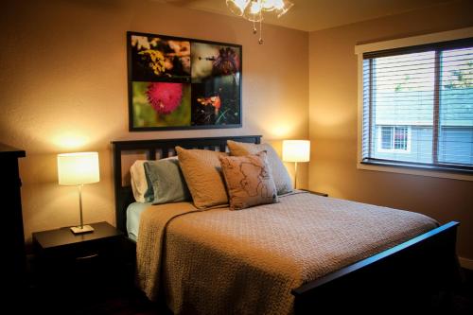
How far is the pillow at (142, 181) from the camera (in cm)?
316.4
